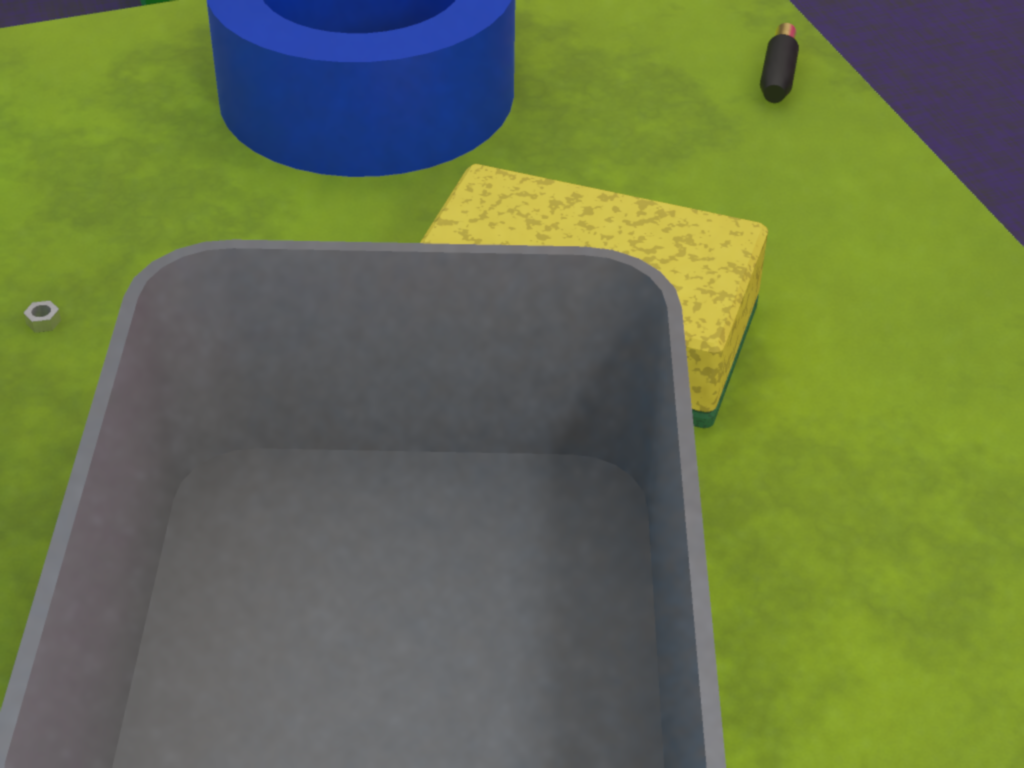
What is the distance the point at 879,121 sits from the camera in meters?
0.641

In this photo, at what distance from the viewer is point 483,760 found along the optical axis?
418 mm

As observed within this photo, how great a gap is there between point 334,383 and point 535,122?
0.195 meters

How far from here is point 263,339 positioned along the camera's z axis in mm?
470

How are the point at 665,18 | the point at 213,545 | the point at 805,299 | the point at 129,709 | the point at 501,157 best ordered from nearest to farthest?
the point at 129,709
the point at 213,545
the point at 805,299
the point at 501,157
the point at 665,18

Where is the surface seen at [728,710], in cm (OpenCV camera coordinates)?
(5.6, 8.5, 43.4)

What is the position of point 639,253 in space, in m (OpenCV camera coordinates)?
(0.040, -0.041, 0.522)

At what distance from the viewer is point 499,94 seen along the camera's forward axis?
24.56 inches

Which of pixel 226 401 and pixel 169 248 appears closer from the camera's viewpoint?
pixel 226 401

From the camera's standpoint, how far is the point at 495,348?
471 mm

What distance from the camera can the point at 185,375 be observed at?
47.0cm

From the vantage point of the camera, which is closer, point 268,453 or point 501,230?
point 268,453

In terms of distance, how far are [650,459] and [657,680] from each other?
0.067m

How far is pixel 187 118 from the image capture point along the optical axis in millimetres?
636

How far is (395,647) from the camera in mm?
444

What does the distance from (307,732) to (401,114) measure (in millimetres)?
251

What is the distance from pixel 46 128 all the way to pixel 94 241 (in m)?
0.076
